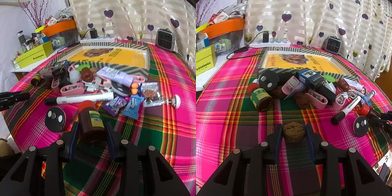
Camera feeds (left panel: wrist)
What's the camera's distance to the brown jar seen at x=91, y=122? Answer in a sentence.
The camera is 102 millimeters from the brown jar seen at x=91, y=122.
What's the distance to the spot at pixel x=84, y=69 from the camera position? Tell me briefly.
Estimated at 182 millimeters.
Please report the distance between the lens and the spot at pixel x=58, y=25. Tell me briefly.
Roughly 451 millimeters from the viewpoint.
